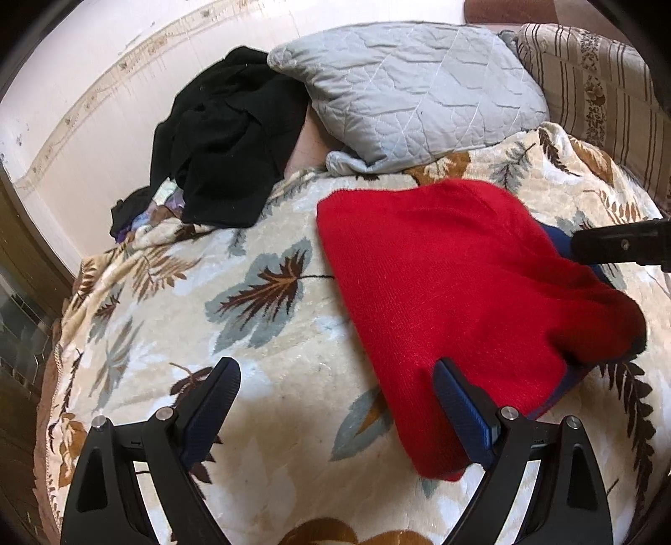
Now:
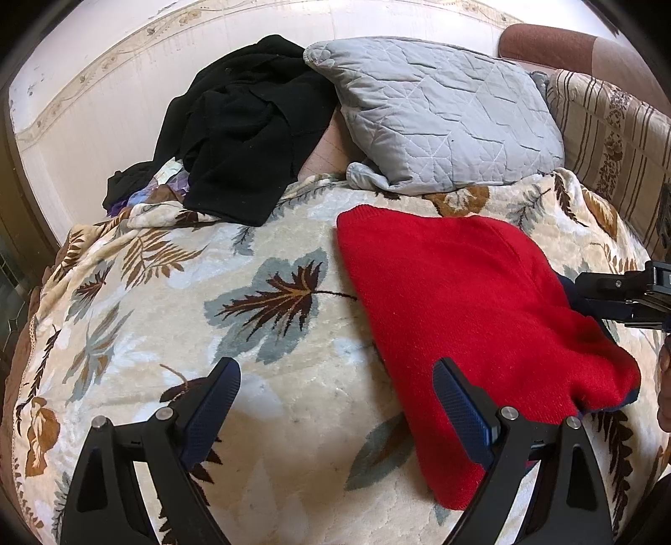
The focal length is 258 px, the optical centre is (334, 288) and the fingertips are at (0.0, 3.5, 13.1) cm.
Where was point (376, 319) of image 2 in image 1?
[351, 294]
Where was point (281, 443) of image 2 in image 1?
[269, 420]
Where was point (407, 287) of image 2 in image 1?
[381, 259]
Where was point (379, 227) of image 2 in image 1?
[353, 208]
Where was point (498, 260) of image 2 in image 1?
[470, 218]
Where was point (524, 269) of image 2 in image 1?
[501, 222]
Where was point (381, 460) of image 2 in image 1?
[363, 430]
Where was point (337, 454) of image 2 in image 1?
[321, 426]
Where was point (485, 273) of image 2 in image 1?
[457, 232]
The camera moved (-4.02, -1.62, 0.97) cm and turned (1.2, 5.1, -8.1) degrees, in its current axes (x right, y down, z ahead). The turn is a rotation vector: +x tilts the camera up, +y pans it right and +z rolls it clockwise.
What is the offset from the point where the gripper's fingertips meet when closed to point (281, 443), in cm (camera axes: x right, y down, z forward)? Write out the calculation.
In image 1: (269, 420)
Lens distortion: noticeable, but triangulation still works here
With the camera's turn undone = (269, 420) rotated by (-1.2, -5.1, 8.1) degrees = (224, 418)
Parallax in x = 224 - 281 = -57 px
Pixels from centre = 224 - 334 = -110 px
Depth = (focal length × move right - pixels from centre × move ahead) / parallax = (258 × (-4.02) - (-110) × 0.97) / (-57) = (-1037.16 - (-106.7)) / (-57) = -930.46 / (-57) = 16.3 cm
Right of the camera ≈ -4.0 cm
Down from the camera ≈ 11.4 cm
Offset = (right, down, depth) - fingertips = (-4.0, 11.4, 16.3) - (0.0, 3.5, 13.1) = (-4.0, 7.9, 3.2) cm
Would closing now pinch that exact spot? no
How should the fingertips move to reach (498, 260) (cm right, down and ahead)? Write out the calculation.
In image 1: (470, 218)
Lens distortion: too large to triangulate
Estimated depth ≈ 20.2 cm
Right of the camera ≈ 15.0 cm
Down from the camera ≈ -2.6 cm
Offset = (right, down, depth) - fingertips = (15.0, -2.6, 20.2) - (0.0, 3.5, 13.1) = (15.0, -6.1, 7.1) cm
Would closing now pinch that exact spot? no
